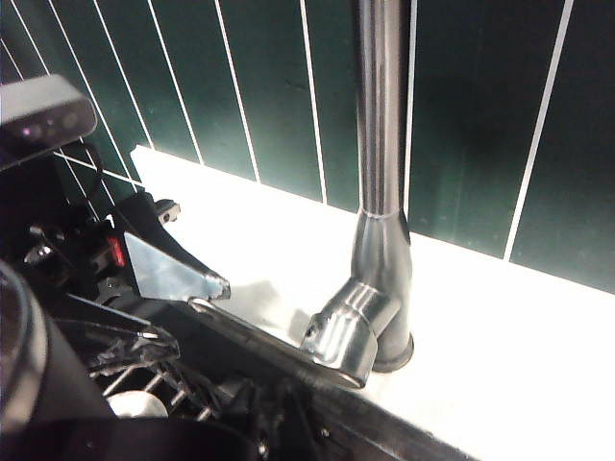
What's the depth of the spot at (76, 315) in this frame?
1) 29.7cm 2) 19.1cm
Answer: 2
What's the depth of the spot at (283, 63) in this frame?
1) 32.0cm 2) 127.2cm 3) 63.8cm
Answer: 1
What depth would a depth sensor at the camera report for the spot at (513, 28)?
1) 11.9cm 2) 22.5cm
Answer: 2
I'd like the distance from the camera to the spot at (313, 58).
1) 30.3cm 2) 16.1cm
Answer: 1
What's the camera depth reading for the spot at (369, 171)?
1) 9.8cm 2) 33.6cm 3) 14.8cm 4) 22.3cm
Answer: 4
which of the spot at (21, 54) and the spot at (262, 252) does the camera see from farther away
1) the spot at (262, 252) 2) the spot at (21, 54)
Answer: 2
